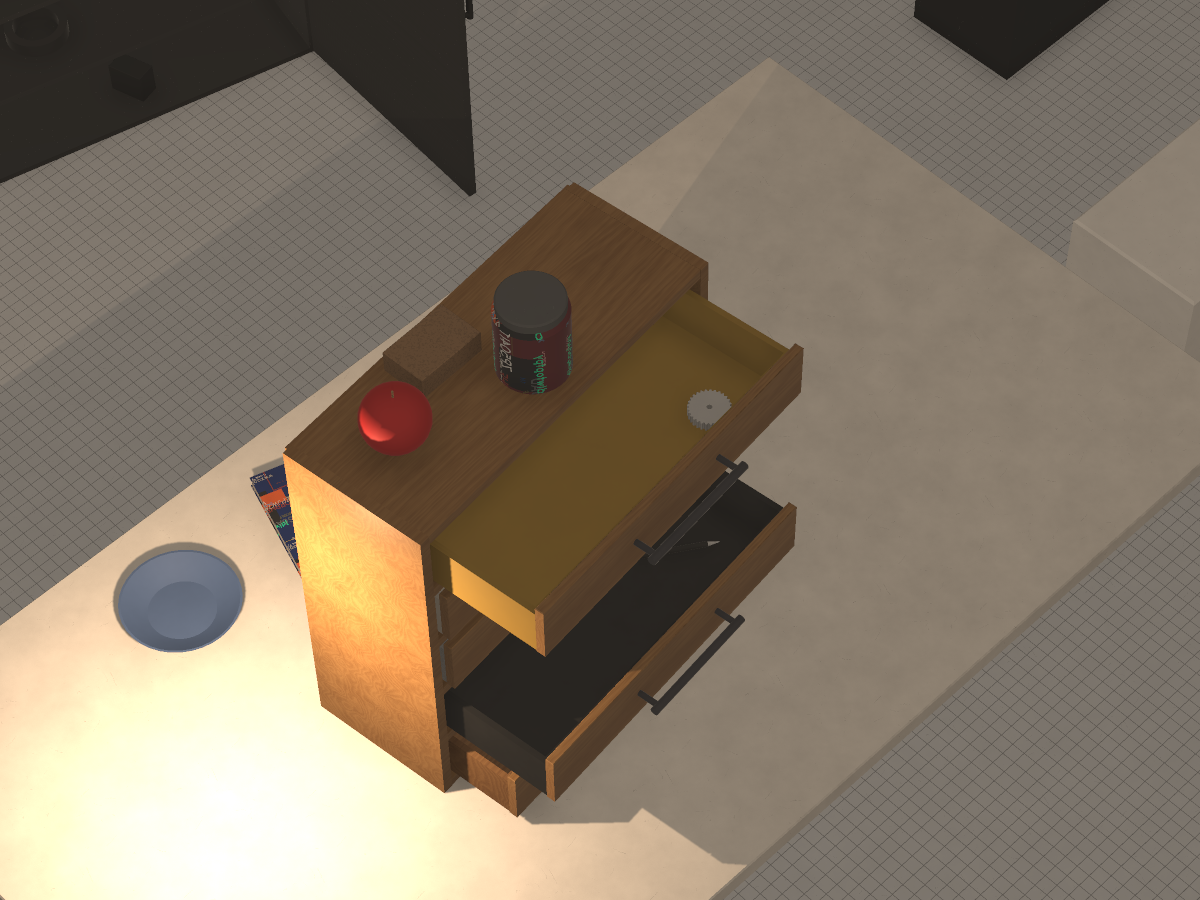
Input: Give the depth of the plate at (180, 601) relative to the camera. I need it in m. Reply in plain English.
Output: The plate at (180, 601) is at a depth of 3.99 metres.
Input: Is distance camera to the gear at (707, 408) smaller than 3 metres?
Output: No
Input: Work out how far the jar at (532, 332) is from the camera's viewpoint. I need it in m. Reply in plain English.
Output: The estimated depth of the jar at (532, 332) from the camera is 3.44 metres.
